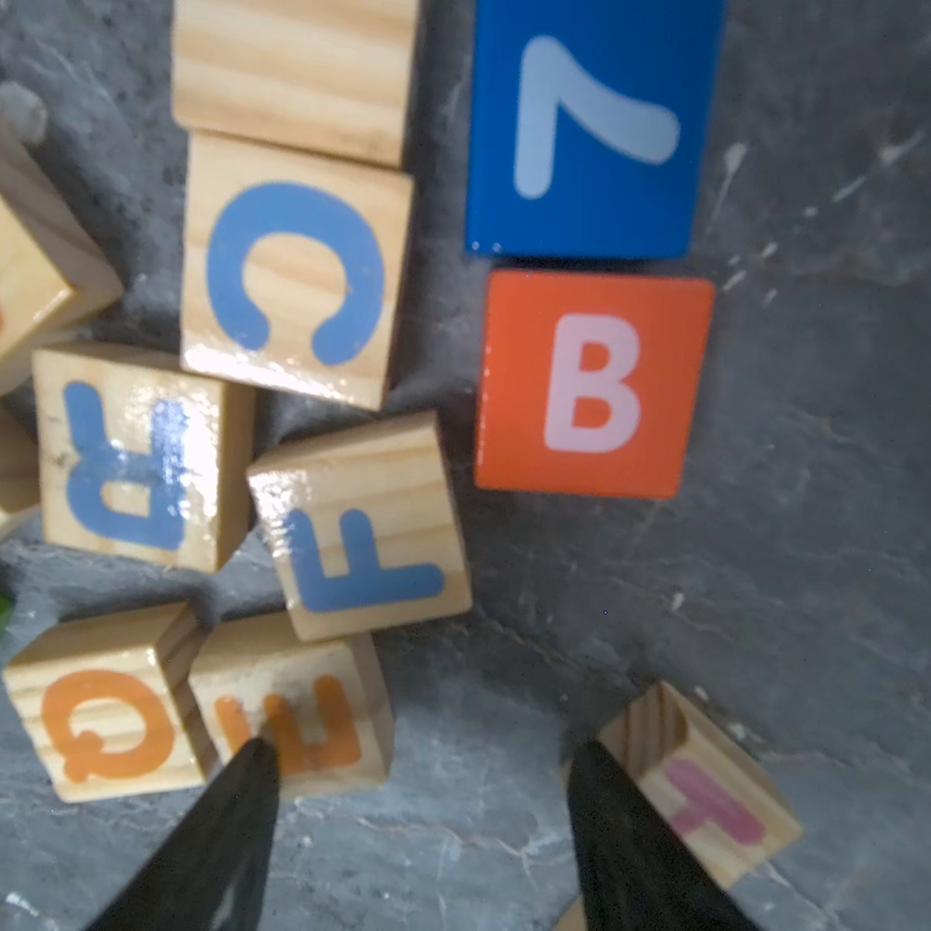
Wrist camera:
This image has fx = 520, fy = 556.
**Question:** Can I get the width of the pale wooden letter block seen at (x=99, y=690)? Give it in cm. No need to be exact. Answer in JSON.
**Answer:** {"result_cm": 3}

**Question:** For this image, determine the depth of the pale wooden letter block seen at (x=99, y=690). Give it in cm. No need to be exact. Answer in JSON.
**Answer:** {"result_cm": 9}

